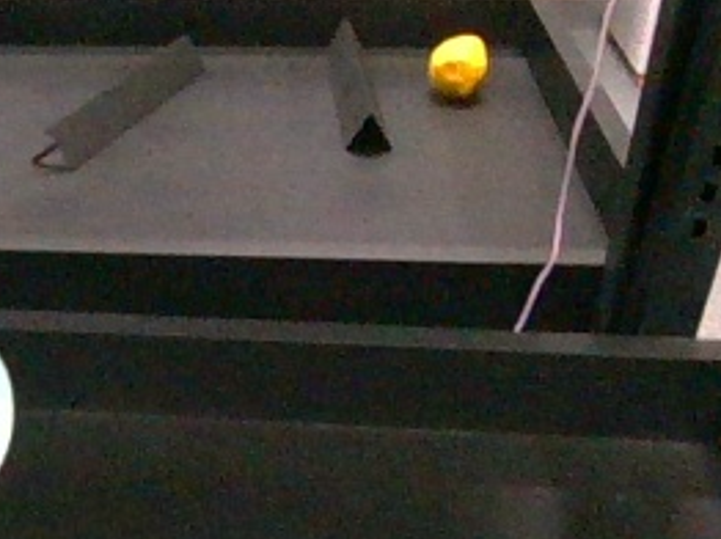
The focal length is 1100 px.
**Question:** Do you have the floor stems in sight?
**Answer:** no

**Question:** Locate the small yellow fruit and estimate the distance from the camera (centimeters).
**Answer:** column 460, row 67, 137.7 cm

